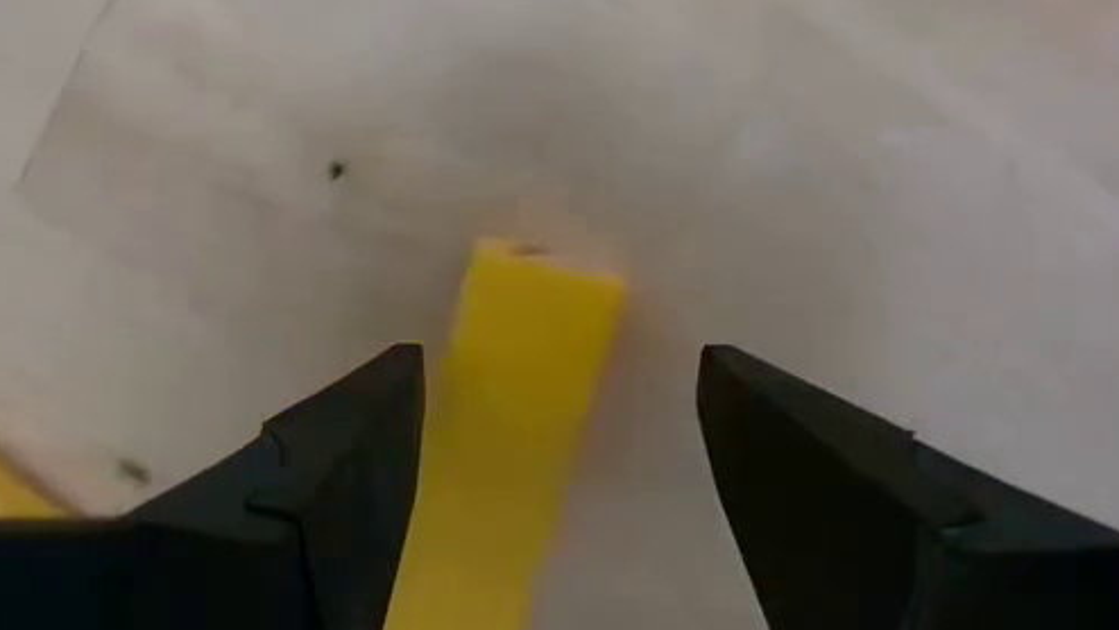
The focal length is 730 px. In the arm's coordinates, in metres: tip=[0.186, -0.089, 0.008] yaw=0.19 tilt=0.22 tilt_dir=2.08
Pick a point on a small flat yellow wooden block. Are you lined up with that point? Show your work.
Small flat yellow wooden block: at (508, 424)
Going straight down, the gripper lands at: (571, 353)
Gap right in the image: about -0.010 m
Gap up in the image: about -0.011 m
Image right, in the arm's axes = (cos(yaw), sin(yaw)) = (cos(0.19), sin(0.19)) = (0.982, 0.189)
Image up, in the arm's axes = (-sin(yaw), cos(yaw)) = (-0.189, 0.982)
Move = gap right * image right + gap up * image up = -0.010 * (0.982, 0.189) + (-0.011) * (-0.189, 0.982) = (-0.008, -0.013) m
New position = tip + move = (0.186, -0.089) + (-0.008, -0.013) = (0.178, -0.102) m
Distance to move = sqrt((-0.008)^2 + (-0.013)^2) = 0.015 m
Lined up (within 0.02 m)? 0.015 < 0.02, so yes
